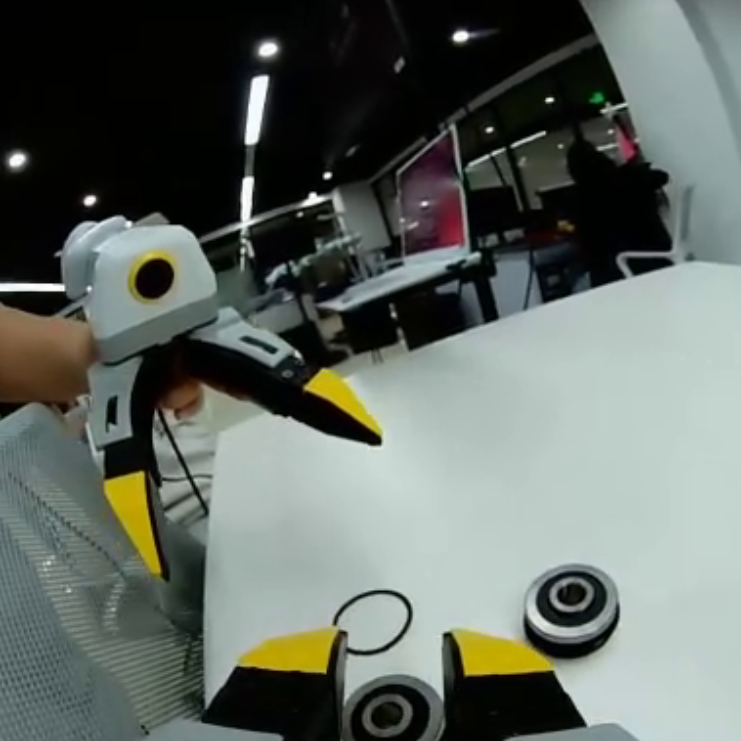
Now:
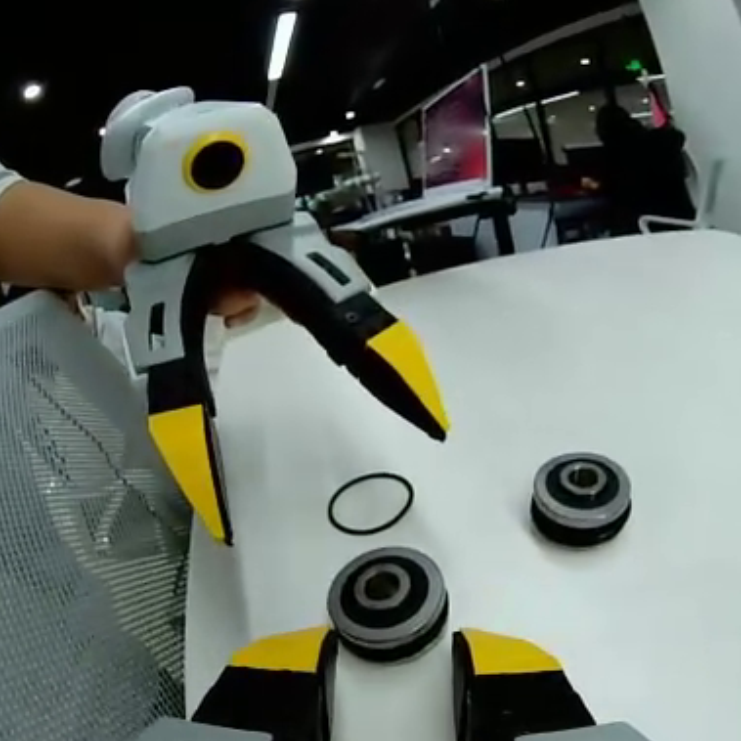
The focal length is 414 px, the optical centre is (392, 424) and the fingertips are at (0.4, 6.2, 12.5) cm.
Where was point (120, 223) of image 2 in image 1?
[82, 337]
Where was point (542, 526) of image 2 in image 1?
[535, 641]
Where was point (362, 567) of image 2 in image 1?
[368, 696]
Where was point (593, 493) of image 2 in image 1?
[582, 609]
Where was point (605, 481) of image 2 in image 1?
[592, 595]
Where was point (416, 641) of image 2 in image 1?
out of view
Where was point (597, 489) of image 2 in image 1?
[585, 605]
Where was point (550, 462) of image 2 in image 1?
[540, 578]
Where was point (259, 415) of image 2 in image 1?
[256, 519]
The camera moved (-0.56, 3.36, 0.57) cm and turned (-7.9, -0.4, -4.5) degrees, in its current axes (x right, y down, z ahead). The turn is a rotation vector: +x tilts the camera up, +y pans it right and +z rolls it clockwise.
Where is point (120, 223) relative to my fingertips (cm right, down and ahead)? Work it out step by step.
Match in image 1: (82, 337)
Lens distortion: too large to triangulate
Depth ≈ 19.3 cm
Right of the camera ≈ -16.9 cm
Down from the camera ≈ -12.4 cm
Offset = (right, down, depth) - fingertips = (-16.9, -12.4, 19.3) - (0.4, 6.2, 12.5) = (-17.3, -18.6, 6.8) cm
Between the fingers? no
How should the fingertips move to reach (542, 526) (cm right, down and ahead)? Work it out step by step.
Match in image 1: (535, 641)
Lens distortion: too large to triangulate
Depth ≈ 15.7 cm
Right of the camera ≈ 6.1 cm
Down from the camera ≈ 4.2 cm
Offset = (right, down, depth) - fingertips = (6.1, 4.2, 15.7) - (0.4, 6.2, 12.5) = (5.7, -2.0, 3.2) cm
Between the fingers? no
